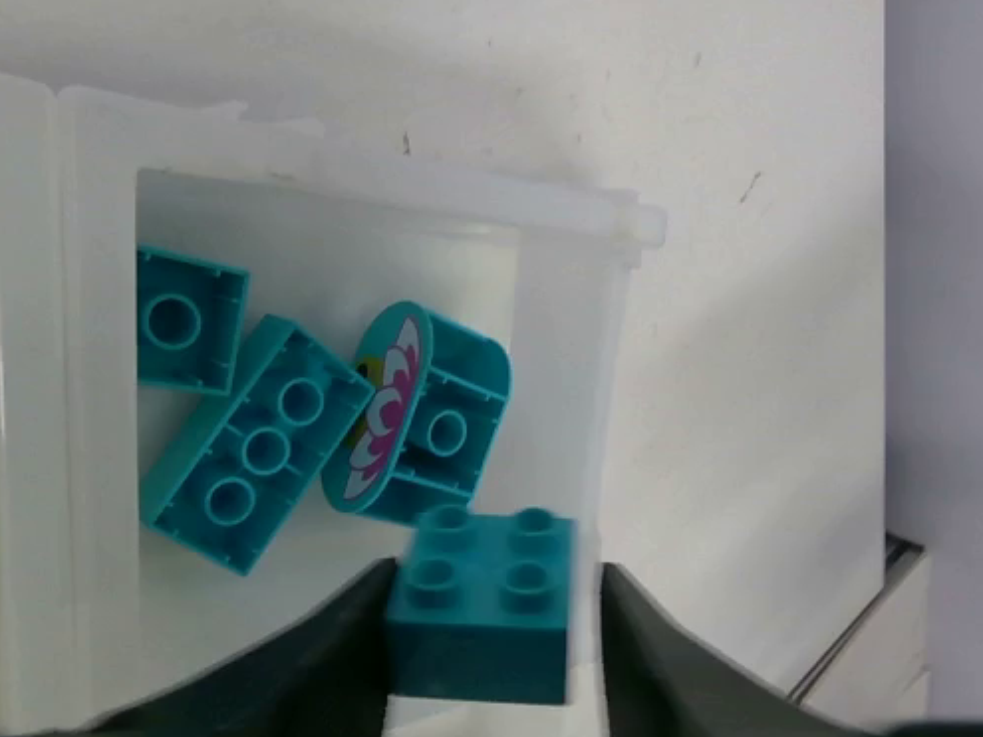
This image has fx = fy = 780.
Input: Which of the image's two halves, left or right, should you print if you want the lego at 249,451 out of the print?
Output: right
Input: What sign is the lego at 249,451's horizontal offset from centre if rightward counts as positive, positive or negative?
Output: negative
